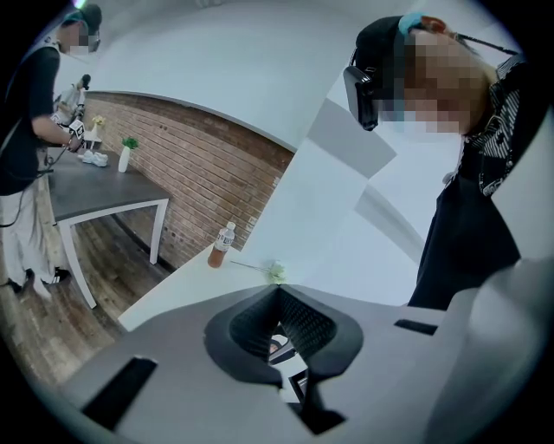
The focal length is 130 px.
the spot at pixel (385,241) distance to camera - 698 mm
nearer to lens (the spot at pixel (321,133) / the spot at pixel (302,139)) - The spot at pixel (321,133)
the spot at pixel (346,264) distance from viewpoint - 734 mm
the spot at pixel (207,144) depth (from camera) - 693 mm
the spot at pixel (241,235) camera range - 837 mm
